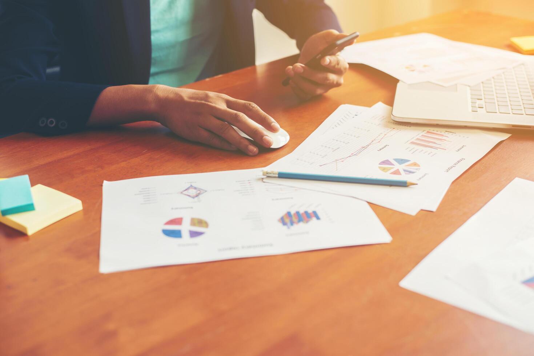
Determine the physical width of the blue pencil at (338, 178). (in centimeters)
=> roughly 0.6 cm
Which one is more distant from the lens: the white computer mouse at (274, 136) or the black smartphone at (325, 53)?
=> It's the black smartphone.
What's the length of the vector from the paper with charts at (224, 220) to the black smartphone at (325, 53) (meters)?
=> Roughly 0.404 m.
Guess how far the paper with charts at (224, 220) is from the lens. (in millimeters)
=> The paper with charts at (224, 220) sits about 698 mm away.
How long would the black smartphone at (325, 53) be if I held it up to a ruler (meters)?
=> It measures roughly 0.137 m.
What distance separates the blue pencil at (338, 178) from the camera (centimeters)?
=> The camera is 75.2 cm from the blue pencil at (338, 178).
